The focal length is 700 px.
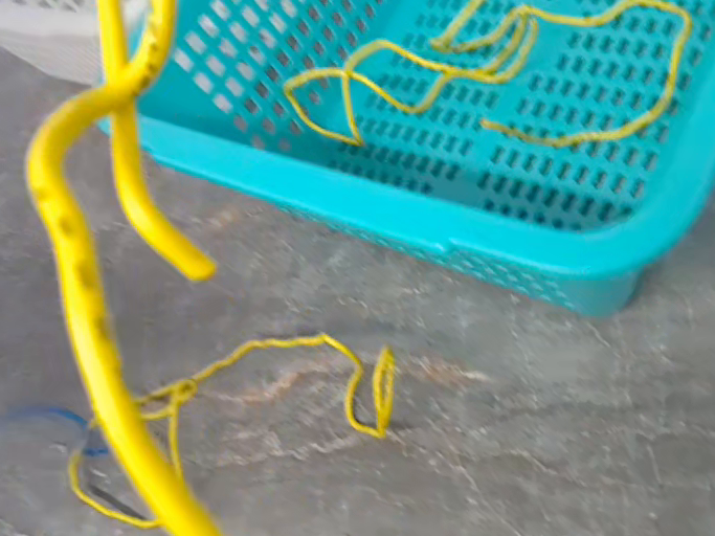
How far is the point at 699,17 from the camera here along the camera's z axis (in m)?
0.339

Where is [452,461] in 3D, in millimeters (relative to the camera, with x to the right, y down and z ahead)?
(40, 74, 285)

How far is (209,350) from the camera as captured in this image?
14.41 inches

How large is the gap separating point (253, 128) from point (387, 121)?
2.86 inches

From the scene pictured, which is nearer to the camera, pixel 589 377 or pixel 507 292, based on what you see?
pixel 589 377

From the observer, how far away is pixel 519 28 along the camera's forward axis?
38.0 cm

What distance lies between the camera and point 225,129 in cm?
36.3

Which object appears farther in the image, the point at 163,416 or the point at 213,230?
the point at 213,230

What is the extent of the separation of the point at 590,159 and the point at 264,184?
0.161 meters

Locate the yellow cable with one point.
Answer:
[102,330]

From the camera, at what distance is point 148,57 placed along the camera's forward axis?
0.088 m

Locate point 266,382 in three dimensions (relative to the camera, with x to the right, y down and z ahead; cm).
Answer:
(-4.2, 5.1, 34.2)

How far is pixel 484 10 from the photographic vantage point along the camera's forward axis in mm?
403

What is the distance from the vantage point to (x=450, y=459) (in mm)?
285

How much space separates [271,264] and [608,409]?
188 millimetres

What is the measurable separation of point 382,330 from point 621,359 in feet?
0.355

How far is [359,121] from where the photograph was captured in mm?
402
